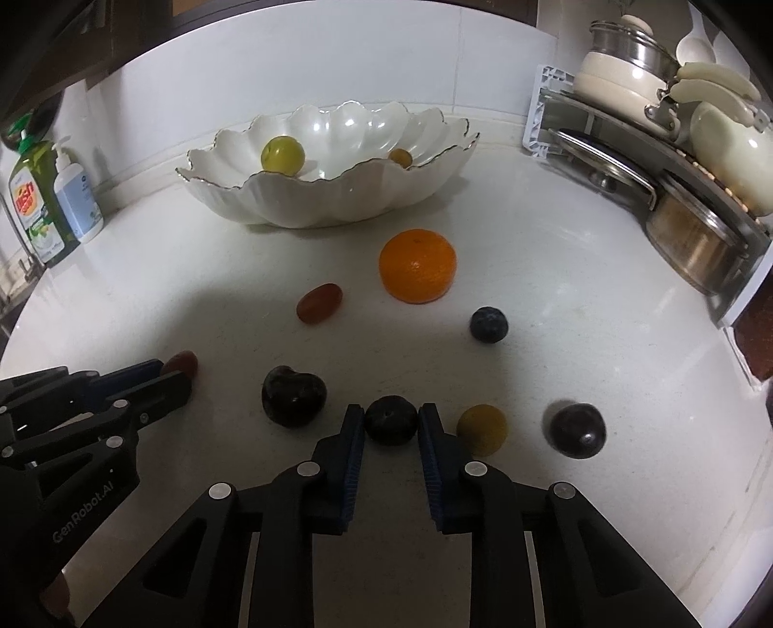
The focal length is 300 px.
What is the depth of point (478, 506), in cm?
6.6
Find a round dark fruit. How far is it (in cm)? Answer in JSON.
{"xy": [293, 397], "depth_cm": 11.6}
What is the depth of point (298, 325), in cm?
16.7
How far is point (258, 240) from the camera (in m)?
0.221
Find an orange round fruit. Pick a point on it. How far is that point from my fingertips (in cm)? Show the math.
Where the fingertips would meet: at (393, 414), depth: about 12.9 cm
Orange round fruit: at (417, 262), depth: about 15.9 cm
Forward = object depth - fingertip depth = 15.9 - 12.9 = 3.0 cm
Right of the fingertips: about 1.3 cm
Down from the fingertips: about -7.5 cm
Straight-line distance = sqrt(forward^2 + right^2 + down^2) = sqrt(3.0^2 + 1.3^2 + (-7.5)^2) = 8.2 cm
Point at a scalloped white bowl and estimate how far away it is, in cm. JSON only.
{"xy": [347, 179], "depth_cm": 15.6}
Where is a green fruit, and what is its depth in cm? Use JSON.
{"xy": [283, 155], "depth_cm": 24.9}
